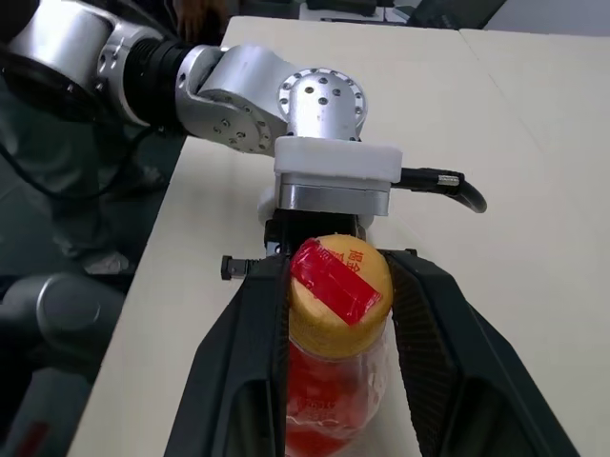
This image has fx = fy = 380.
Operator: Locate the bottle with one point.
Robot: 335,382
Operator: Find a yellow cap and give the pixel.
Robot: 339,290
